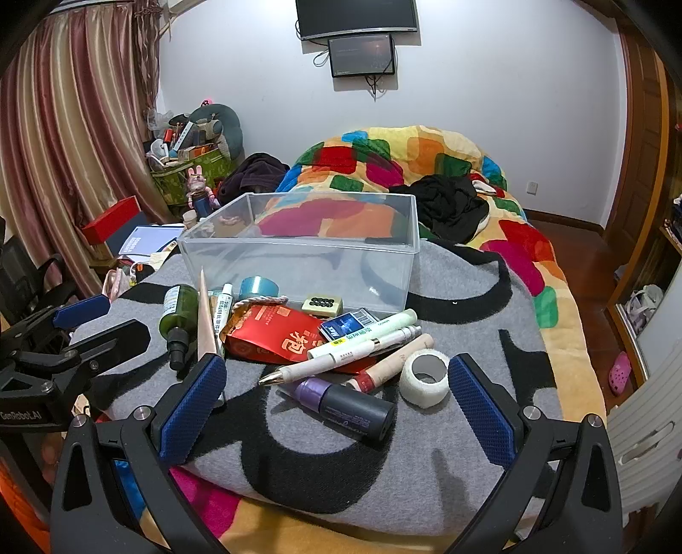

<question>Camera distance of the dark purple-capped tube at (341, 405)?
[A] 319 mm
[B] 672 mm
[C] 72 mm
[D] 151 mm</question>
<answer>[D]</answer>
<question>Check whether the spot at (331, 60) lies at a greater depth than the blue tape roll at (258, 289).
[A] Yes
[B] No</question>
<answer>[A]</answer>
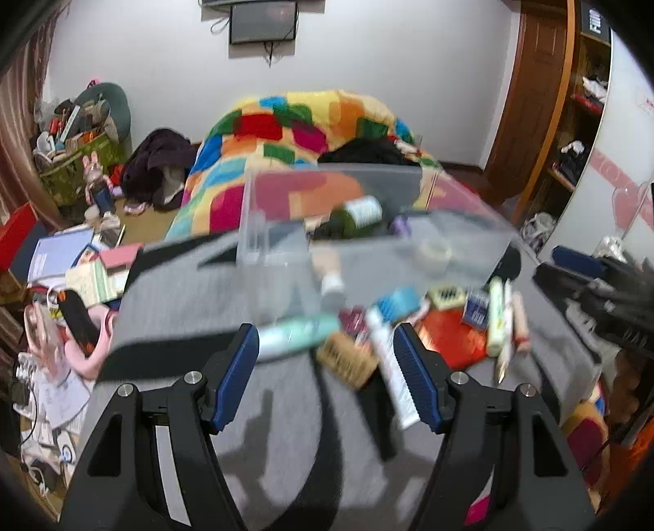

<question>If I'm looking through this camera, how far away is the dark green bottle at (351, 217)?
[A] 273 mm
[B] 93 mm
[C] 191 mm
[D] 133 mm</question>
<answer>[A]</answer>
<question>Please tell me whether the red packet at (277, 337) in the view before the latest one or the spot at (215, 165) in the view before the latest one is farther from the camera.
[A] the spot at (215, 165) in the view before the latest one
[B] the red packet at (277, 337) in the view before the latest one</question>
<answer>[A]</answer>
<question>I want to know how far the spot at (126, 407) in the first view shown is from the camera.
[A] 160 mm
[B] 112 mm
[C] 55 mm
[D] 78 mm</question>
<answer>[A]</answer>
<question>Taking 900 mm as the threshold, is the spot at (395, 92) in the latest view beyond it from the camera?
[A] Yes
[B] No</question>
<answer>[A]</answer>
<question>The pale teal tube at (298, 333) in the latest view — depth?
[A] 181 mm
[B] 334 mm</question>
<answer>[A]</answer>
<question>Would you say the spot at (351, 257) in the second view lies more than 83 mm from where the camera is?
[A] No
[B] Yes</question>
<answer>[B]</answer>
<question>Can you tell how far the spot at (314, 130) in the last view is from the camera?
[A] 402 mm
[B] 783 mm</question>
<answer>[B]</answer>
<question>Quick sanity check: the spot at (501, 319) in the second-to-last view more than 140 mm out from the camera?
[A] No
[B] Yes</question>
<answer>[B]</answer>
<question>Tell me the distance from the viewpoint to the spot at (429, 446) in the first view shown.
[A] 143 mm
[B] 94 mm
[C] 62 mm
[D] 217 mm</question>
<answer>[A]</answer>
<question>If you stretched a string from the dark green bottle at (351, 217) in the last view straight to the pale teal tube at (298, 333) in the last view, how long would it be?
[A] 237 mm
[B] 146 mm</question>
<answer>[B]</answer>
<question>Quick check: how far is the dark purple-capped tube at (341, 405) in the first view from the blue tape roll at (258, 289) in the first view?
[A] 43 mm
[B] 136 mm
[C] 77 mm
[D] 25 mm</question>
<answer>[B]</answer>
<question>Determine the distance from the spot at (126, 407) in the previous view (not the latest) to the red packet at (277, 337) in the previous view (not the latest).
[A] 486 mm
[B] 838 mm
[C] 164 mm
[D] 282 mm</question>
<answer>[C]</answer>
